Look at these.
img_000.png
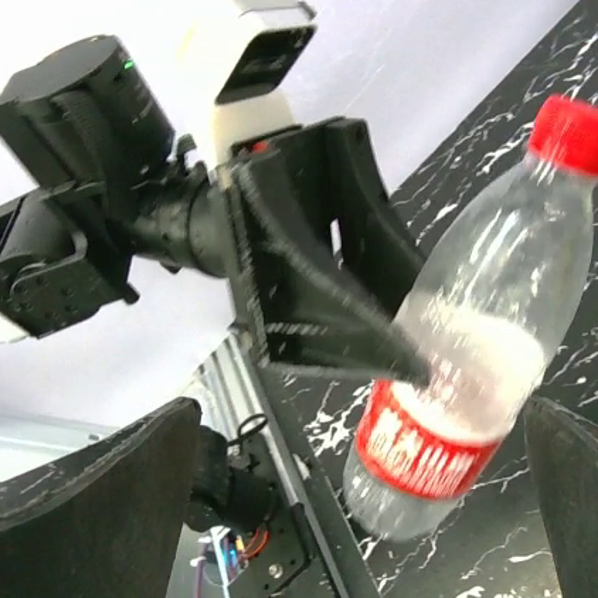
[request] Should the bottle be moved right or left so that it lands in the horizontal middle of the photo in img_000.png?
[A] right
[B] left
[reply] [B]
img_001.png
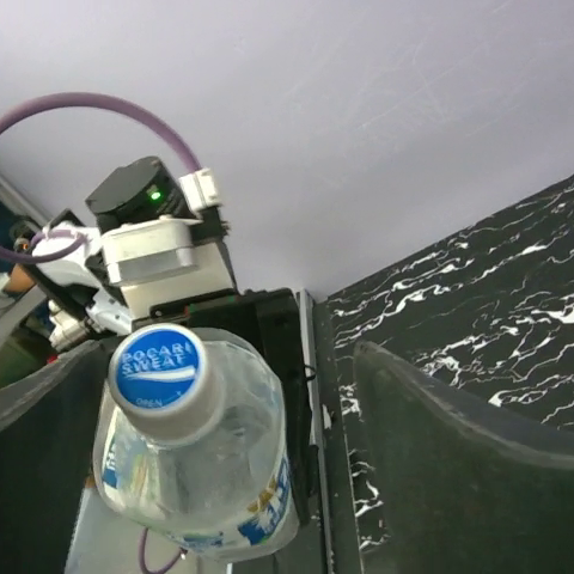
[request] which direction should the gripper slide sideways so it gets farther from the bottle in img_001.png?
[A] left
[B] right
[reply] [B]
